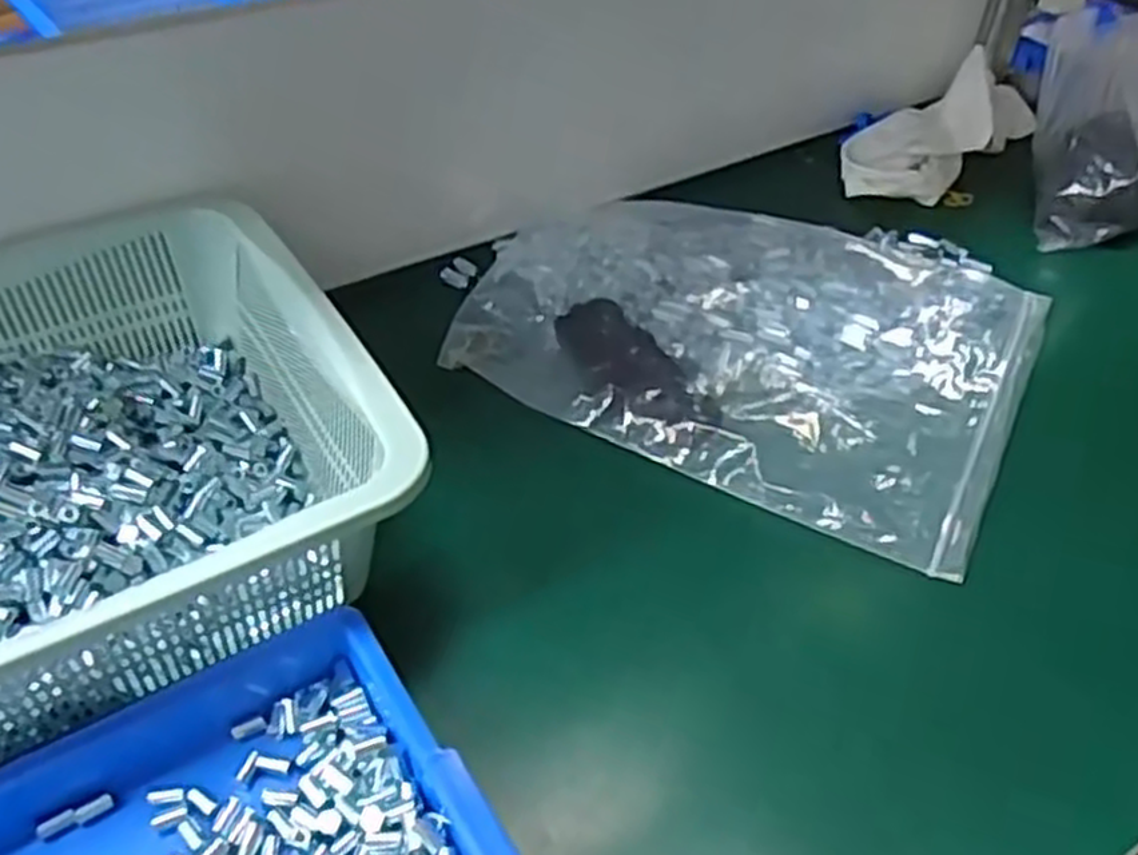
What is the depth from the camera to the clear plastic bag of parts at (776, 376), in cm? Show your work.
Edges: (497, 241), (1004, 448)
Real size across the view: about 41.0 cm
Apparent size = sqrt((1004 - 497)^2 + (448 - 241)^2) = 548 px
Focal length: about 960 px
Depth = focal length * real size / apparent size = 960 * 41.0 / 548 = 71.8 cm
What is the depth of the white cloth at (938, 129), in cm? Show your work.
Edges: (851, 198), (1008, 86)
Real size across the view: about 18.6 cm
Apparent size = sqrt((1008 - 851)^2 + (198 - 86)^2) = 193 px
Depth = focal length * real size / apparent size = 960 * 18.6 / 193 = 92.5 cm
